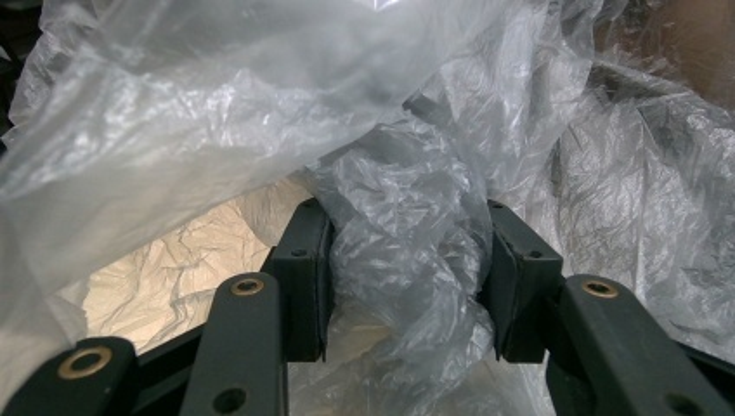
Input: What's the depth of the spot at pixel x=259, y=120 in this frame, in cm? Digits only.
Output: 9.6
Input: In three-dimensional space, how far apart are the spot at pixel x=302, y=321 and the spot at pixel x=278, y=143, in cm? Digits only.
Output: 4.5
Input: How far does the camera sit from the spot at pixel x=278, y=143, in cm? Digits only.
Output: 9.6
Input: Which is closer to the camera if you compare the spot at pixel x=245, y=394 and the spot at pixel x=302, y=321?
Output: spot at pixel x=245, y=394
Input: The spot at pixel x=586, y=307 is how far from the camera, in cm? Digits only.
Output: 6.4
